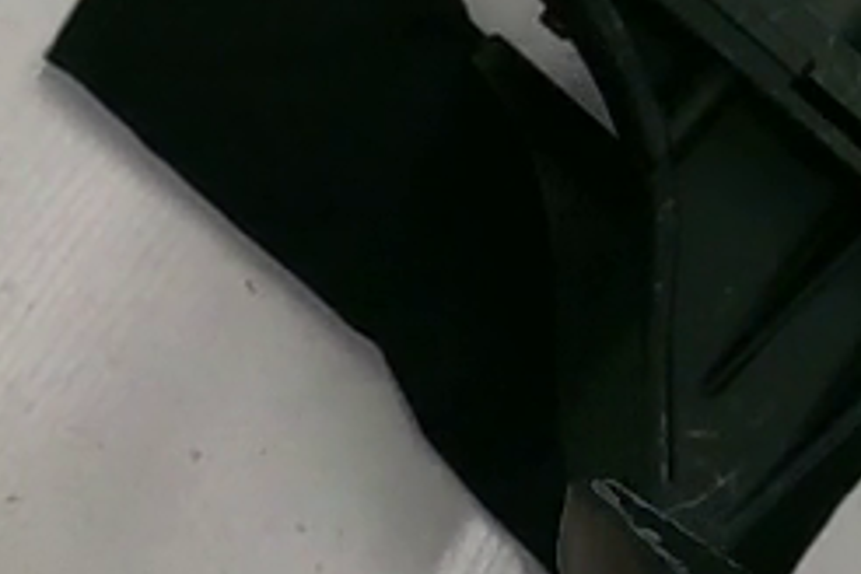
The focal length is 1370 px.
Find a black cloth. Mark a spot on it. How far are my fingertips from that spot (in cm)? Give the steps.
Where the fingertips would meet: at (220, 506), depth ~ 14.8 cm
Black cloth: at (299, 61), depth ~ 35.4 cm
Forward = object depth - fingertip depth = 35.4 - 14.8 = 20.6 cm
Right of the fingertips ~ 0.9 cm
Down from the fingertips ~ -8.1 cm
Distance = sqrt(forward**2 + right**2 + down**2) = sqrt(20.6**2 + 0.9**2 + (-8.1)**2) = 22.2 cm
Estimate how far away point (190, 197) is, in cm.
33.9
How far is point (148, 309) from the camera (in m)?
0.330
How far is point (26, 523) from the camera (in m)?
0.310
